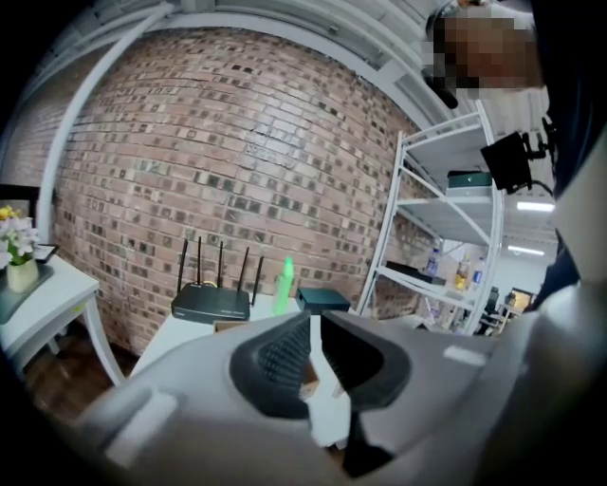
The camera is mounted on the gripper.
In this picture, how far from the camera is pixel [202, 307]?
Its depth is about 355 millimeters.
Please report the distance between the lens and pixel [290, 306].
Maybe 618 millimeters.
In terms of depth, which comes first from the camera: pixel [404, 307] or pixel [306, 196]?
That would be pixel [306, 196].
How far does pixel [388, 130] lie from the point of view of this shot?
I'd estimate 774 millimeters.
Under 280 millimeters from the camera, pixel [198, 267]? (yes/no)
no
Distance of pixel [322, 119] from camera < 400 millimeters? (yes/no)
no
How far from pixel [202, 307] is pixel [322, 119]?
I'd say 982 millimeters.
